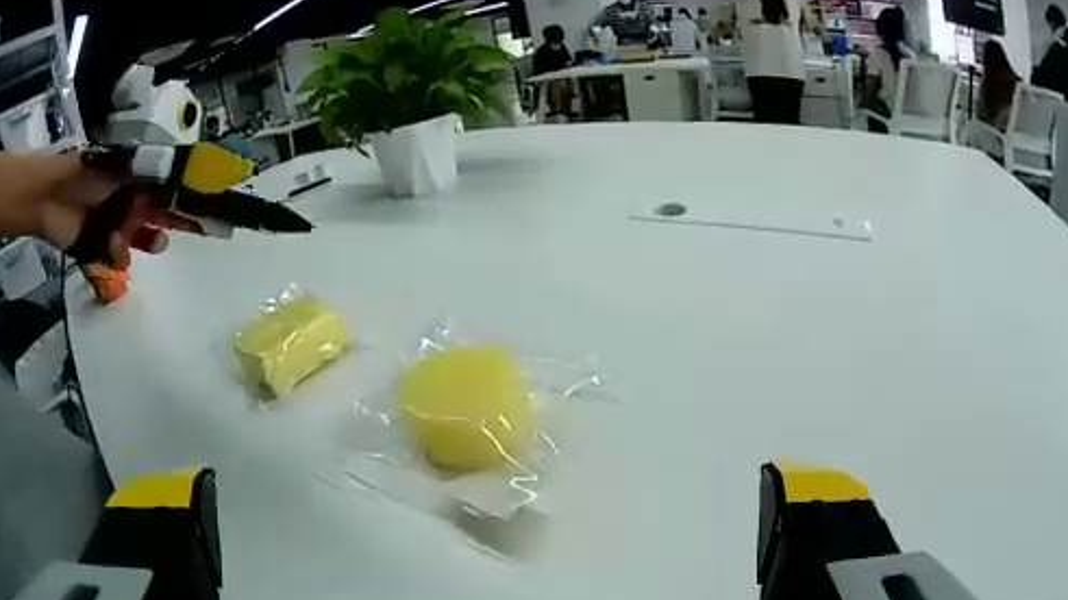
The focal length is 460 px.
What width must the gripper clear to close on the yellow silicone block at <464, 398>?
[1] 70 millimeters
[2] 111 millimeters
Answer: [1] 70 millimeters
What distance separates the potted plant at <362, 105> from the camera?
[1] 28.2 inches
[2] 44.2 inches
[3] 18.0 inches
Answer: [1] 28.2 inches
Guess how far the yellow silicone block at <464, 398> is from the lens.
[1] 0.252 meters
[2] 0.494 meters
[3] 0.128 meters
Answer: [1] 0.252 meters
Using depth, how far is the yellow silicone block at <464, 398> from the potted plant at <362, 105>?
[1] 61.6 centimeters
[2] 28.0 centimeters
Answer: [1] 61.6 centimeters
